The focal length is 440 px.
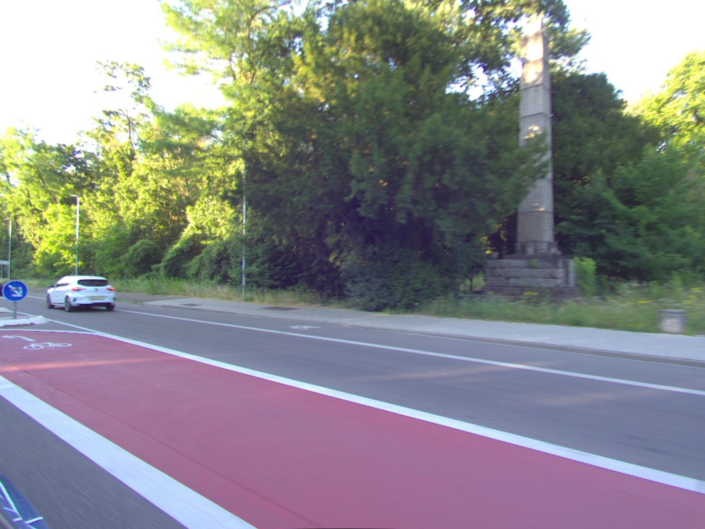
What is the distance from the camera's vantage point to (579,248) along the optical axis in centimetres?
1898

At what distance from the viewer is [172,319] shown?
14.9m

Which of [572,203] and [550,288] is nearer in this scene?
[550,288]

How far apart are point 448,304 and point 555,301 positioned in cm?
394

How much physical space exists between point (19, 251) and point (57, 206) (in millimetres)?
15978

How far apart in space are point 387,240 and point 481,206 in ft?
12.6

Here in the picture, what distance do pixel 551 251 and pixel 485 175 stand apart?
611cm

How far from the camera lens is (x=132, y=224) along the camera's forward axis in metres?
36.8

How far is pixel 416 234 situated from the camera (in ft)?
52.6

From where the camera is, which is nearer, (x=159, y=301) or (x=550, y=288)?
(x=550, y=288)

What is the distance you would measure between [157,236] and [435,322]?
31446mm

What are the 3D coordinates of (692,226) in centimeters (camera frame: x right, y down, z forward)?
(1368, -147, 1788)

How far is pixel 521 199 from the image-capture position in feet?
42.0

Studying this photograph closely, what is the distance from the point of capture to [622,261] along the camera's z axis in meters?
17.8

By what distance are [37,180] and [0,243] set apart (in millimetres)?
32900

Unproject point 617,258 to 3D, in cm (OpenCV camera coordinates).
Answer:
(1139, -23, 1903)

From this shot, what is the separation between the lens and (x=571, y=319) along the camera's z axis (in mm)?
12289

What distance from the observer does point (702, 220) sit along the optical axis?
17.0 m

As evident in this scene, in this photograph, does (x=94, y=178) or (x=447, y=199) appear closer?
(x=447, y=199)

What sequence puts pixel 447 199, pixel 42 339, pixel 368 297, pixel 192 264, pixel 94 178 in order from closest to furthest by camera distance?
pixel 42 339, pixel 447 199, pixel 368 297, pixel 192 264, pixel 94 178

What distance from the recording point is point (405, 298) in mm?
15368

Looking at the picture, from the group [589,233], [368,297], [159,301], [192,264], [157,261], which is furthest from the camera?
[157,261]

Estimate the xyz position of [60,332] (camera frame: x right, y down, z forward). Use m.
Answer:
(-7.45, 1.69, 11.14)
